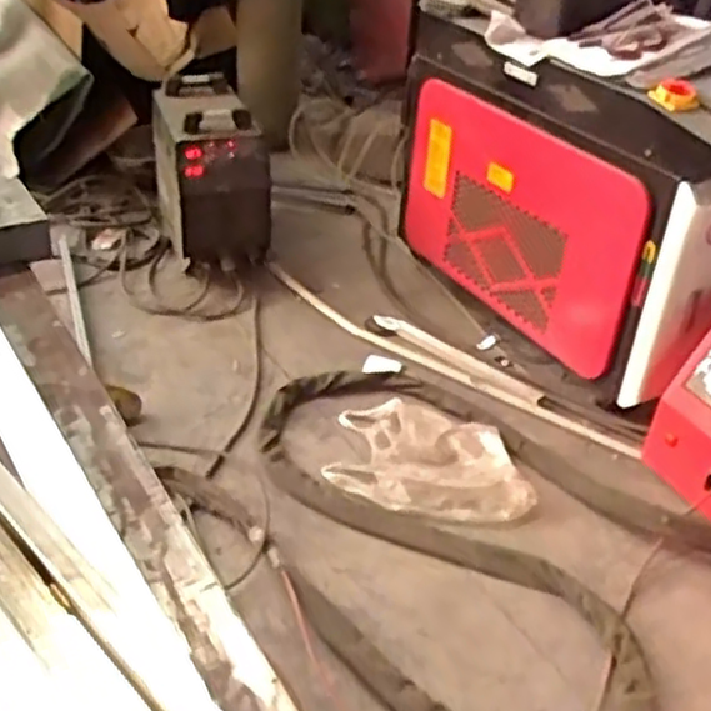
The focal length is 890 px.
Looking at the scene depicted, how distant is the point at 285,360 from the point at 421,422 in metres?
0.42

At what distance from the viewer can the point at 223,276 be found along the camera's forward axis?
2.47 metres

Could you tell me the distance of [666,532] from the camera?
168.9 cm

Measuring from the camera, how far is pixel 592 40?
1.91 meters

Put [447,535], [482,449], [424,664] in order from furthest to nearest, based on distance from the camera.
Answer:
[482,449], [447,535], [424,664]

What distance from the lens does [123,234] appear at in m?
2.78

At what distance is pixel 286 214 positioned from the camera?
2.77m

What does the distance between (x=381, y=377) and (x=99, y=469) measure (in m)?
1.36

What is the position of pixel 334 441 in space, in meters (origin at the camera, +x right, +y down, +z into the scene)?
(-0.046, 0.185, 1.925)

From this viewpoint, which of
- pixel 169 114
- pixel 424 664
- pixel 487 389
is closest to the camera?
pixel 424 664

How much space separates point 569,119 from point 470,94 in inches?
12.67

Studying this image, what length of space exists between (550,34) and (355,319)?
2.835 feet

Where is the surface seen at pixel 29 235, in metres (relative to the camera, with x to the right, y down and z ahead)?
(-0.424, -0.156, 1.147)

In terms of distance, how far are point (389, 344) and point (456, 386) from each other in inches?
10.21

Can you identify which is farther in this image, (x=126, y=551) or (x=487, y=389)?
(x=487, y=389)

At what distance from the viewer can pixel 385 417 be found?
6.487 feet

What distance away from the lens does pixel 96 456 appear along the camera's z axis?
79.9 cm

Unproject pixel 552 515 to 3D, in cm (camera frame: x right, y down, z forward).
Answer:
(38.0, 30.7, 174.2)

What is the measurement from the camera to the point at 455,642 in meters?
1.49

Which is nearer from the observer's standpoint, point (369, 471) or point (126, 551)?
point (126, 551)

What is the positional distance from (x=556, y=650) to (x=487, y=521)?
0.991 ft

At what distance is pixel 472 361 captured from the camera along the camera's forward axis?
223.3 cm

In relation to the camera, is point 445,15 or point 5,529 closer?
point 5,529
